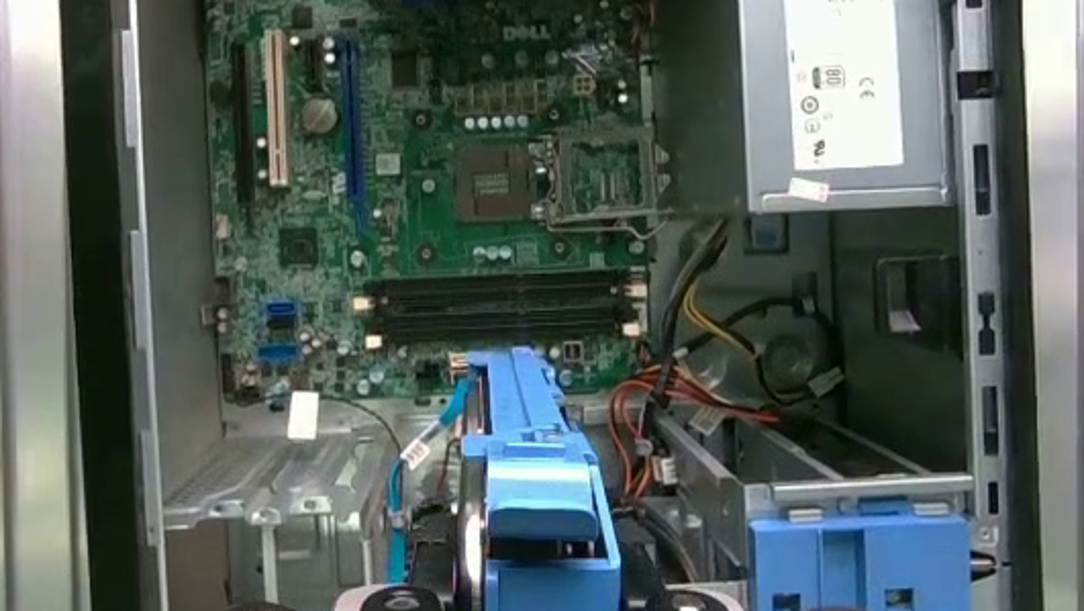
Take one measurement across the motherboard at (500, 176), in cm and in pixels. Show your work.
Physical span ≈ 24.6 cm
Endpoints: (213, 187), (662, 171)
Span in pixels = √((662 − 213)² + (187 − 171)²) = 449 px
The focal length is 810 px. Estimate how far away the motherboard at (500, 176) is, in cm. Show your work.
Depth = focal length × physical span / span in pixels = 810 × 24.6 / 449 = 44.4 cm
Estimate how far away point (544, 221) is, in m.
0.448
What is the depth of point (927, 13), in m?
0.310
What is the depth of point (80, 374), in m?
0.298
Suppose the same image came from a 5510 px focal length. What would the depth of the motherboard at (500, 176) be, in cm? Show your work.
Depth = focal length × physical span / span in pixels = 5510 × 24.6 / 449 = 301.9 cm
